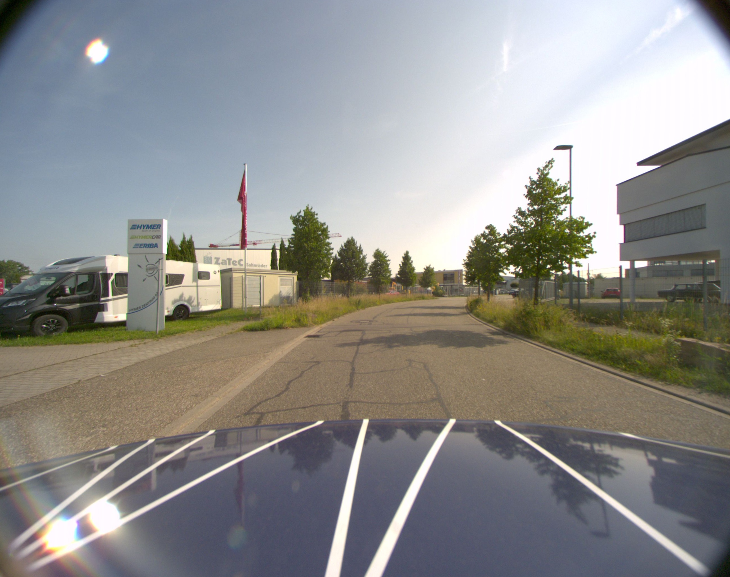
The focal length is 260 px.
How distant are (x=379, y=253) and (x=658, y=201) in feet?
72.1

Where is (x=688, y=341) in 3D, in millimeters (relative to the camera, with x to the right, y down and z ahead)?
(8811, 1354, 7007)

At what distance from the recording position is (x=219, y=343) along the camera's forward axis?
7.63 metres

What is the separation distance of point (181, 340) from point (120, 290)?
401 cm

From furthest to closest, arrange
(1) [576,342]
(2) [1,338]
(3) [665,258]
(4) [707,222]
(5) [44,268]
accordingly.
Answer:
(3) [665,258] → (4) [707,222] → (5) [44,268] → (2) [1,338] → (1) [576,342]

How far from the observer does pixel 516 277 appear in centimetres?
932

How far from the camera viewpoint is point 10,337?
736cm

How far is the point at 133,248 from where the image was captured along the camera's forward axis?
902cm

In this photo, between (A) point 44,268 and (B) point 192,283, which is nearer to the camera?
(A) point 44,268

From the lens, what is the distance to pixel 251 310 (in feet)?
47.4

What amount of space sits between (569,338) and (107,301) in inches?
591

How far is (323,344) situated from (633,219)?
1078 inches

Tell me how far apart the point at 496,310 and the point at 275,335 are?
1018 cm

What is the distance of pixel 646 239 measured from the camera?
65.3 ft

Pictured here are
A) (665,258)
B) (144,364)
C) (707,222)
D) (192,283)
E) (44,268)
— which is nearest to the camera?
(144,364)

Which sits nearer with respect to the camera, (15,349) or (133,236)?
(15,349)

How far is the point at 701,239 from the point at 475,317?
16.5 m

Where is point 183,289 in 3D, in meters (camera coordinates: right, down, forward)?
(-8.54, -0.10, 11.95)

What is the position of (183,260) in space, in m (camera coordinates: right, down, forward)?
(-13.67, -2.28, 19.11)

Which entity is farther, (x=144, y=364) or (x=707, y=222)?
(x=707, y=222)

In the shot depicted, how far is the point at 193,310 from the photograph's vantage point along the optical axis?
40.4ft

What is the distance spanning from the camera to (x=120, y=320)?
9.45m

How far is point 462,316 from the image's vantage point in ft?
51.1
